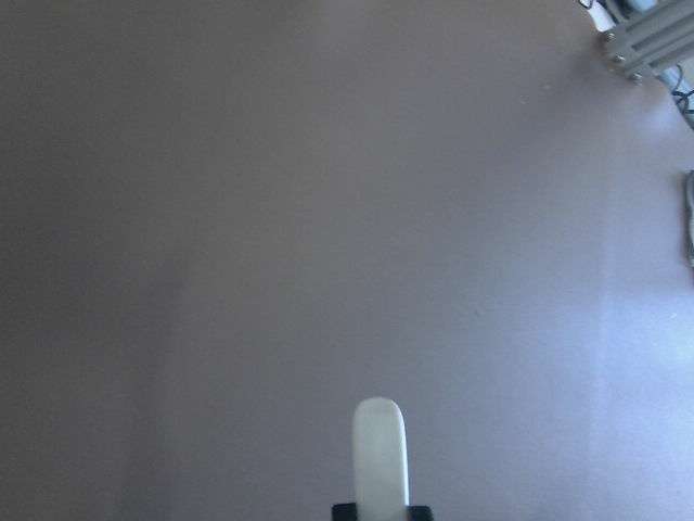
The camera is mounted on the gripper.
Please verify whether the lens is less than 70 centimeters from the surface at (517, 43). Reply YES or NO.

YES

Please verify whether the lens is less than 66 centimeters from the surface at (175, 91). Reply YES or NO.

YES

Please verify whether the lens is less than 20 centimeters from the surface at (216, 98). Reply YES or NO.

NO

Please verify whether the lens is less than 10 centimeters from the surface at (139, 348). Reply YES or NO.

NO

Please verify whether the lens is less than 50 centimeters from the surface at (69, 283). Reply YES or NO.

YES

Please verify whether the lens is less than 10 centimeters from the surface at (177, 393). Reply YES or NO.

NO

